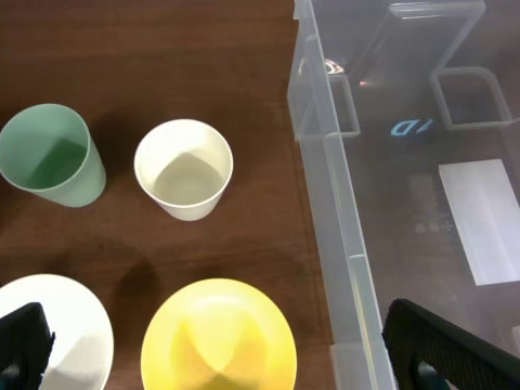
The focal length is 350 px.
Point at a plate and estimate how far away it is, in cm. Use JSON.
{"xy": [218, 342], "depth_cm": 31.2}
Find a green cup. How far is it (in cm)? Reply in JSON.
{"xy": [48, 156], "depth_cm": 33.9}
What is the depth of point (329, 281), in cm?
31.1
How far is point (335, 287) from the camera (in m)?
0.297
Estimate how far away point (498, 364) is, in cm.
6.1
